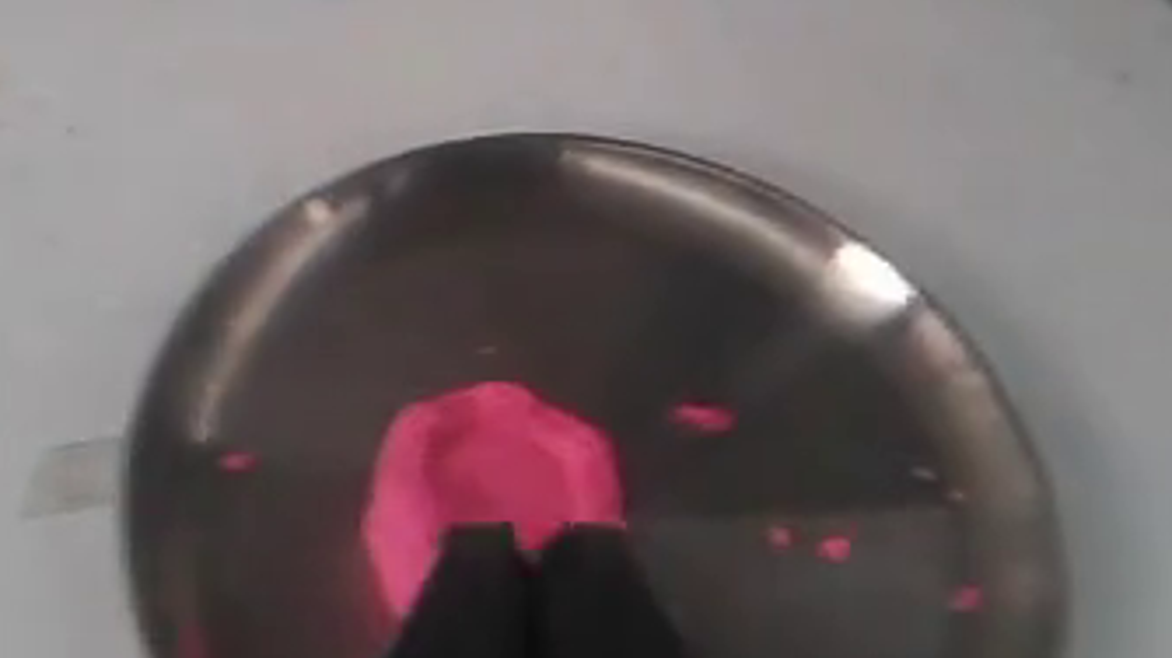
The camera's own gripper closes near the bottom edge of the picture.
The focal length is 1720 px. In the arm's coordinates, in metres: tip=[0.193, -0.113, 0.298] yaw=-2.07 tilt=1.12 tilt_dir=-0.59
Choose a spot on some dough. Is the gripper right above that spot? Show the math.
Dough: at (498, 463)
Where the gripper would land: below the picture
Gap right in the picture ~ 0.043 m
Gap up in the picture ~ 0.197 m
Picture right, in the arm's axes = (cos(yaw), sin(yaw)) = (cos(-2.07), sin(-2.07)) = (-0.479, -0.878)
Picture up, in the arm's axes = (-sin(yaw), cos(yaw)) = (0.878, -0.479)
Move = gap right * picture right + gap up * picture up = 0.043 * (-0.479, -0.878) + 0.197 * (0.878, -0.479) = (0.152, -0.132) m
New position = tip + move = (0.193, -0.113) + (0.152, -0.132) = (0.345, -0.245) m
Distance to move = sqrt(0.152**2 + (-0.132)**2) = 0.201 m
Lined up (within 0.02 m)? 0.201 >= 0.02, so no
